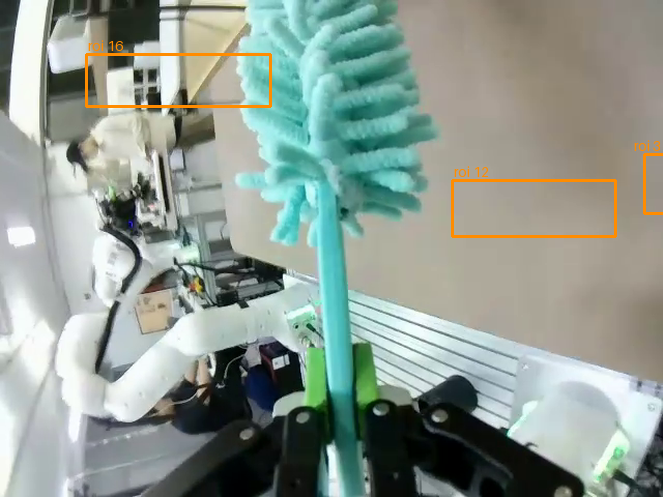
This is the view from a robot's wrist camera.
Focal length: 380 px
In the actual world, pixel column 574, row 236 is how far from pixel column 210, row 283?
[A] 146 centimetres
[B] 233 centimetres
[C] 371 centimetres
B
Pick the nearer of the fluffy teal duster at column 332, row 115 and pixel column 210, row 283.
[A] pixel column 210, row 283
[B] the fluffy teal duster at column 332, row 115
B
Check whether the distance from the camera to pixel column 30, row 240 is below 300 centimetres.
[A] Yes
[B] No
B
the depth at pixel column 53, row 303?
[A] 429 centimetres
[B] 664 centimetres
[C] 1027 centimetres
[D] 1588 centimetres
A
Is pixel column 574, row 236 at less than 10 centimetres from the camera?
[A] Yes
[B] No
B
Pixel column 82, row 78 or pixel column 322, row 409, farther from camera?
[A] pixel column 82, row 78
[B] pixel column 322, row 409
A
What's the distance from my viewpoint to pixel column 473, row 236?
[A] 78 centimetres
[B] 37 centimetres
B
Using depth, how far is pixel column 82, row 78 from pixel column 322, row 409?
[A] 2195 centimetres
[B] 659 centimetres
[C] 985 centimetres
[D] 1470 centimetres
B
